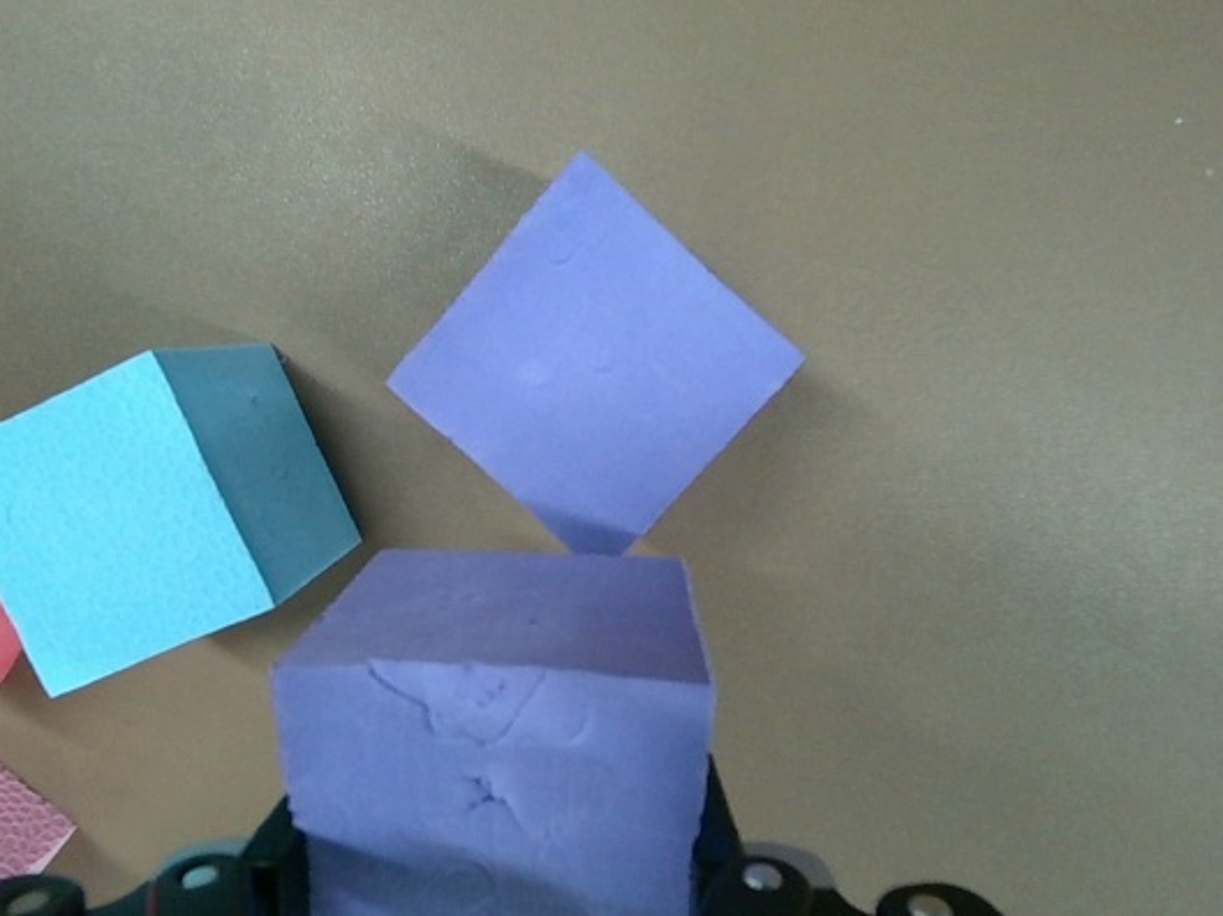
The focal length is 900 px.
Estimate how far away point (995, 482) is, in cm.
23.6
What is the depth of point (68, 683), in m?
0.198
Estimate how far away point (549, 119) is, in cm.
22.8
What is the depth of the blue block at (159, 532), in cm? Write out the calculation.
Actual size ~ 5.8 cm
Edge pixels: (88, 381), (207, 632)
Size in pixels = sqrt((207 - 88)**2 + (632 - 381)**2) = 278 px
Distance from the camera = focal length * actual size / size in pixels = 900 * 5.8 / 278 = 18.8 cm
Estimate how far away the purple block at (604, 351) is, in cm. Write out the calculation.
Actual size ~ 5.8 cm
Edge pixels: (491, 474), (692, 257)
Size in pixels = sqrt((692 - 491)**2 + (474 - 257)**2) = 296 px
Distance from the camera = focal length * actual size / size in pixels = 900 * 5.8 / 296 = 17.6 cm
